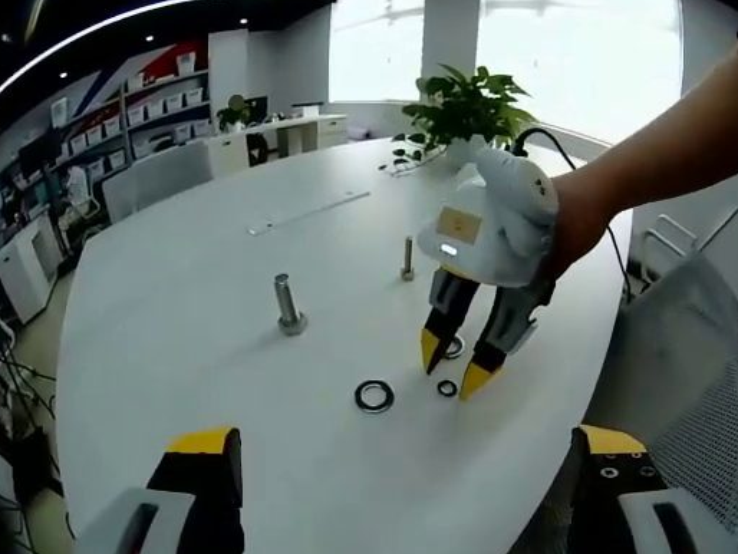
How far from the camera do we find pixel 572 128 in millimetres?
1751

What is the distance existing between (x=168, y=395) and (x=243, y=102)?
11.044 ft

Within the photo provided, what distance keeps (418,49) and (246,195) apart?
2.86 metres

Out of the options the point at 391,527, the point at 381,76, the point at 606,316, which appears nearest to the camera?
the point at 391,527

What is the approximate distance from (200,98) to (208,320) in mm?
4869

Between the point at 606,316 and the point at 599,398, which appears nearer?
the point at 599,398

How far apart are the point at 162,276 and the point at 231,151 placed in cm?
237.2

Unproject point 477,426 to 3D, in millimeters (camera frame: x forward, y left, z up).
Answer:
(221, -90, -126)

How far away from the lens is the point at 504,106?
2.452ft

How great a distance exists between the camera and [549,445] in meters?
0.20

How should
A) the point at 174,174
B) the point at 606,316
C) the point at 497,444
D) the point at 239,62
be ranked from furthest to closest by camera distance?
the point at 239,62 > the point at 174,174 > the point at 606,316 > the point at 497,444

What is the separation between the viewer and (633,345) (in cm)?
26.7

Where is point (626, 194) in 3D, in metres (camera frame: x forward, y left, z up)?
(0.165, -0.195, 0.070)

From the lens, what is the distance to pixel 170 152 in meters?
0.93

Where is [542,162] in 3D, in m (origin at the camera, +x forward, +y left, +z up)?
(1.089, -0.726, 0.509)

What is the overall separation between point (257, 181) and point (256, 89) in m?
4.49

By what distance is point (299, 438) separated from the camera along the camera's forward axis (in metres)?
0.22

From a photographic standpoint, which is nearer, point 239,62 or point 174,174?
point 174,174

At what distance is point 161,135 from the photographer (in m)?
3.31

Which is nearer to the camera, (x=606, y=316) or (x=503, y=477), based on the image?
(x=503, y=477)

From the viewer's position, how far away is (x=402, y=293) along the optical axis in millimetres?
377

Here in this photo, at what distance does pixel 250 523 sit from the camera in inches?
6.14
